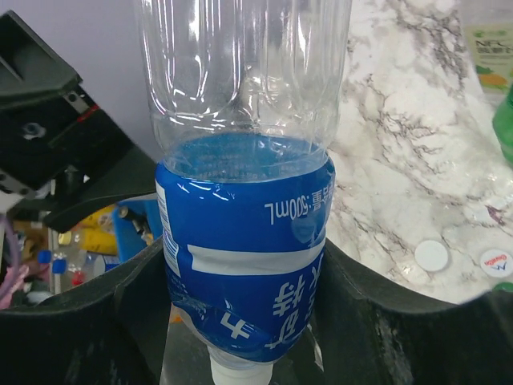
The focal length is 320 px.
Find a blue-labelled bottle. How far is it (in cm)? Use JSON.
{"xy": [227, 220], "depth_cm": 8.5}
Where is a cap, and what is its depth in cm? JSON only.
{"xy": [45, 254], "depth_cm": 73.5}
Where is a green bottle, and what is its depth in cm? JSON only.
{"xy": [498, 122], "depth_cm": 27.8}
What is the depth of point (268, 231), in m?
0.087
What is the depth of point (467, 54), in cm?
40.9
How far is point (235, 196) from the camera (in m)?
0.083
